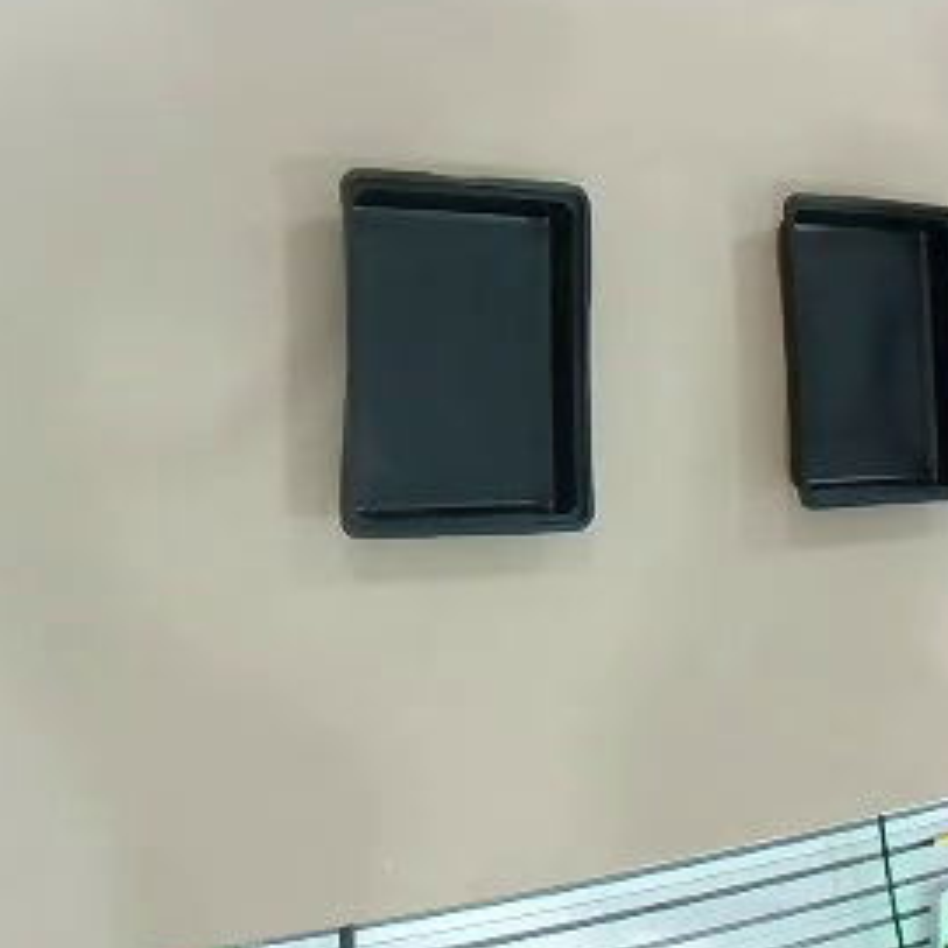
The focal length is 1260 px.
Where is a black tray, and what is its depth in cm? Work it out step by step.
Location: (872, 271)
Endpoints: (870, 200), (886, 500)
Apparent size = √((886 − 870)² + (500 − 200)²) = 300 px
Real size ≈ 19.0 cm
Distance from the camera = focal length × real size ÷ apparent size = 1260 × 19.0 ÷ 300 = 79.8 cm
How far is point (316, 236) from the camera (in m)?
0.64
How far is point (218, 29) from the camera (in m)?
0.61
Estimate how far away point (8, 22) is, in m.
0.56
